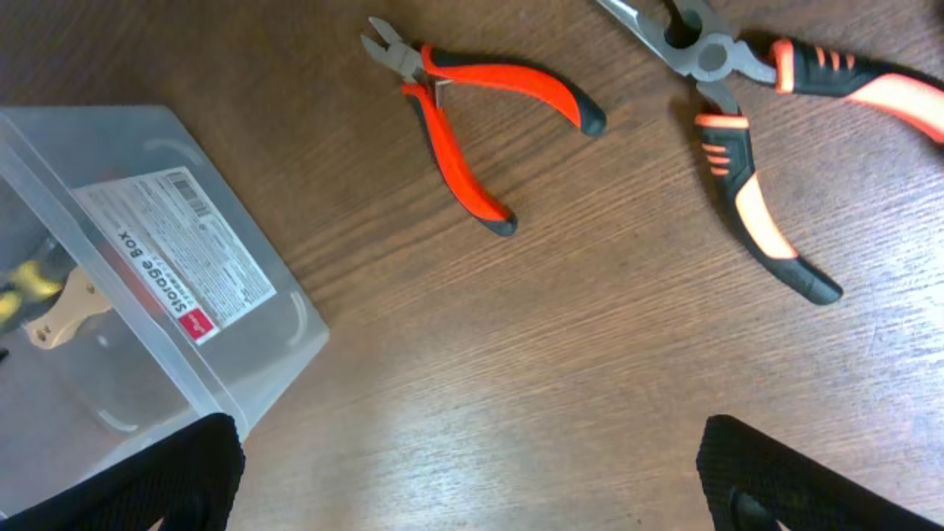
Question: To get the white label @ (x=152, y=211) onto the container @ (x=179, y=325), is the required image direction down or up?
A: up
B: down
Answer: B

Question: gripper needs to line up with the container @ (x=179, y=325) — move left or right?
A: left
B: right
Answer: A

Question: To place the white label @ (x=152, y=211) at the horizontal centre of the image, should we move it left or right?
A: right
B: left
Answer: A

